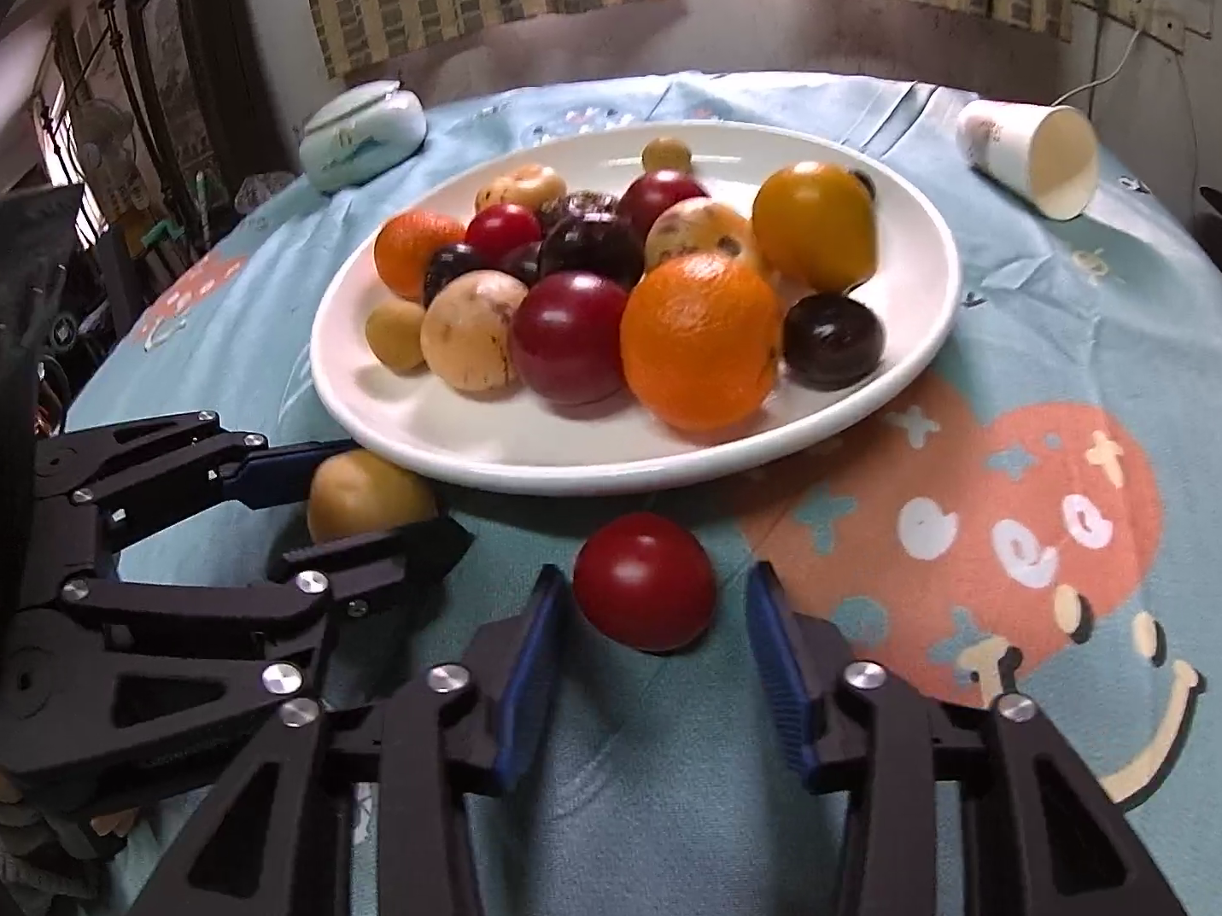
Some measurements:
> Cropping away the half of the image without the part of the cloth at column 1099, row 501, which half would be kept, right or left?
right
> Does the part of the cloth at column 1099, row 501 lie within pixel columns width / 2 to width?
yes
